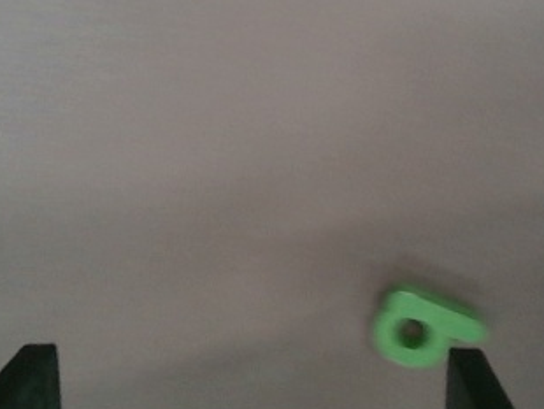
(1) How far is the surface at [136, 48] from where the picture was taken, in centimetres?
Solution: 21.4 cm
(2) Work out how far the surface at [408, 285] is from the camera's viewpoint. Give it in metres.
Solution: 0.228 m
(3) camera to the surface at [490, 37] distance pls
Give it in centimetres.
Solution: 20.6 cm
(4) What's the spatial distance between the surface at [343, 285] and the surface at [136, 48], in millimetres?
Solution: 103 mm
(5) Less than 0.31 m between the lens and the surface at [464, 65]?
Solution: yes
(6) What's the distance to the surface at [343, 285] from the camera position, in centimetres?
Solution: 23.0 cm
